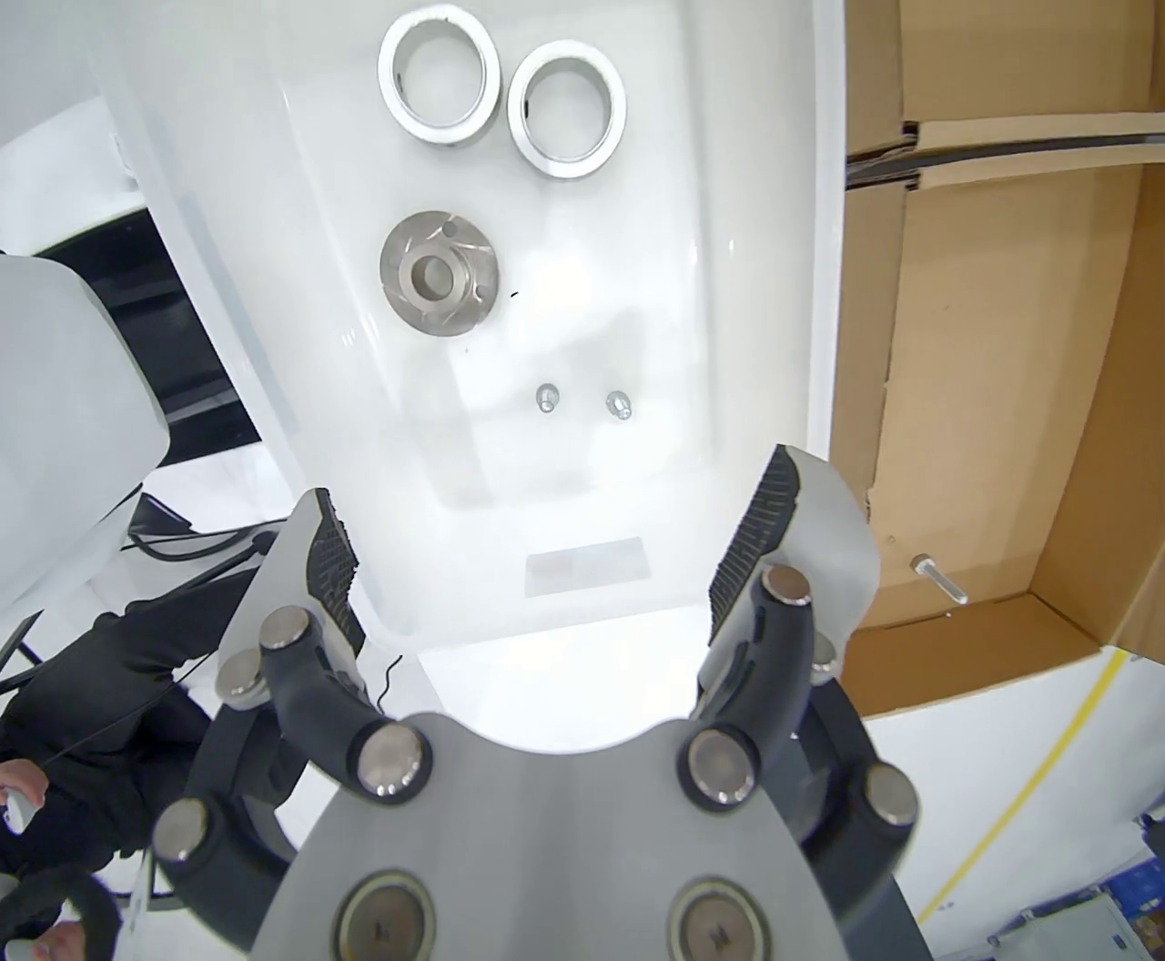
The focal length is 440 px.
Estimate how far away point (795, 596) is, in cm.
7.7
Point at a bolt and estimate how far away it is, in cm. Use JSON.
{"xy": [937, 577], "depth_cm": 28.2}
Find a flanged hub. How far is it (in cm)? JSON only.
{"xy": [439, 273], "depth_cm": 19.5}
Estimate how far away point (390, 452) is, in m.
0.256
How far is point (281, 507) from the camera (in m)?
0.652
